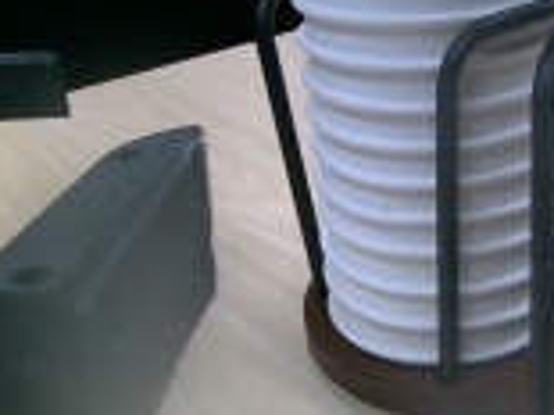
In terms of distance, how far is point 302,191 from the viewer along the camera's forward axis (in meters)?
0.278

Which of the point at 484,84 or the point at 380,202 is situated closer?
the point at 484,84

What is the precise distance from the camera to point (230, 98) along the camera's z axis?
1.732 feet

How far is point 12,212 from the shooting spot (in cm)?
42.0

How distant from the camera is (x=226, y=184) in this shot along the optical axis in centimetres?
41.7

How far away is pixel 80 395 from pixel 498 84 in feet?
0.537

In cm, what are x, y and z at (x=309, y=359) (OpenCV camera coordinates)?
(1.3, 5.3, 28.6)

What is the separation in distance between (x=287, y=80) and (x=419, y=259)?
0.332 m

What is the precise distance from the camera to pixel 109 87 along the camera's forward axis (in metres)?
0.578

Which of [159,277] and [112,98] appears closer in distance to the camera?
[159,277]

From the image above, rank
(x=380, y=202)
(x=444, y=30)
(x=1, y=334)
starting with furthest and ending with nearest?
1. (x=380, y=202)
2. (x=444, y=30)
3. (x=1, y=334)

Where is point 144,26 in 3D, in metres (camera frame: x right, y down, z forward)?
(-0.194, -0.273, 1.205)

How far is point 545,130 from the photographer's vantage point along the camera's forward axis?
177 millimetres

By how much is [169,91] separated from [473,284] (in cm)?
35.8

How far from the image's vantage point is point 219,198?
1.330 feet

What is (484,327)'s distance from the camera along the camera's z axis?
243 millimetres

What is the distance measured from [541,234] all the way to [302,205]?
0.107 metres

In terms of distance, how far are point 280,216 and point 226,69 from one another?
0.755ft

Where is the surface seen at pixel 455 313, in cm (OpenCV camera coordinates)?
(5.4, 3.2, 23.4)

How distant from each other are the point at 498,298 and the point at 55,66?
0.169 metres

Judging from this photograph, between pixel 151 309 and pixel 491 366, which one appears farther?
pixel 491 366

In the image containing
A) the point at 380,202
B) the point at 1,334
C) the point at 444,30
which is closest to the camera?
the point at 1,334

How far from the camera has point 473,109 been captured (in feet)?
0.684
